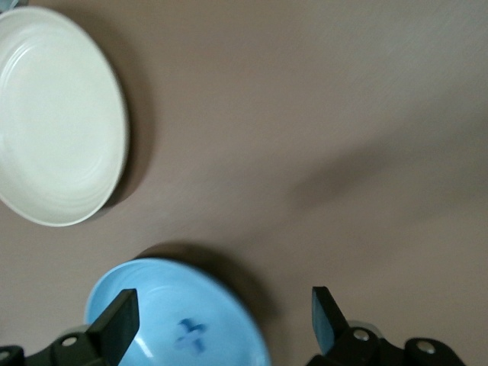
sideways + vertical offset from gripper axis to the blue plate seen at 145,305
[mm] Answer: Left by 92 millimeters / down by 83 millimeters
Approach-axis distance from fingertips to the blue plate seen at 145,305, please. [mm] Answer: Around 134 millimeters
